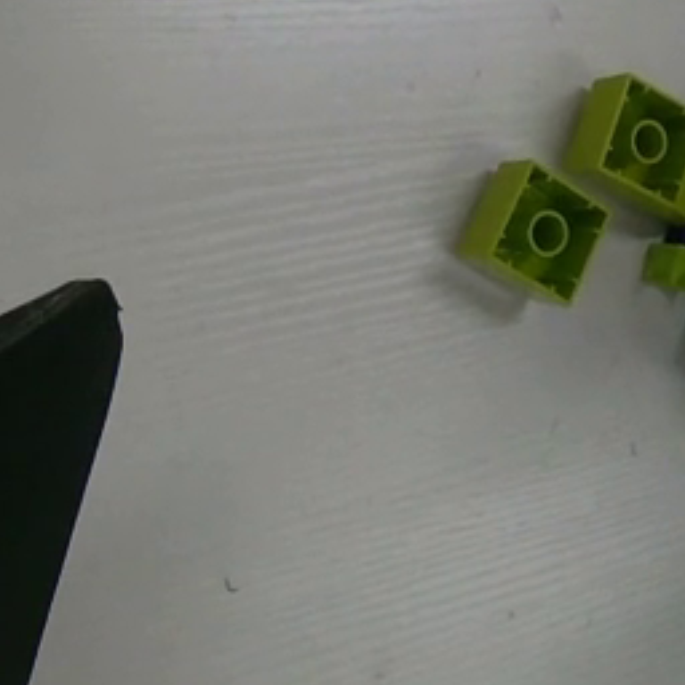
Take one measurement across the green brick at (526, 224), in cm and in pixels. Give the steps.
True size ≈ 3.5 cm
Endpoints: (480, 203), (589, 254)
Size in the image = √((589 - 480)² + (254 - 203)²) = 120 px
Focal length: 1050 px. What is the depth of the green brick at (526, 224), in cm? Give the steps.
Distance = focal length × true size / size in the image = 1050 × 3.5 / 120 = 30.6 cm
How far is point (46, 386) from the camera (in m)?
0.128
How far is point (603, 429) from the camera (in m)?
0.334
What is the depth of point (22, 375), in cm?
12.1
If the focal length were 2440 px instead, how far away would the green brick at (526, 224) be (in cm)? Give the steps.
Distance = focal length × true size / size in the image = 2440 × 3.5 / 120 = 71.2 cm
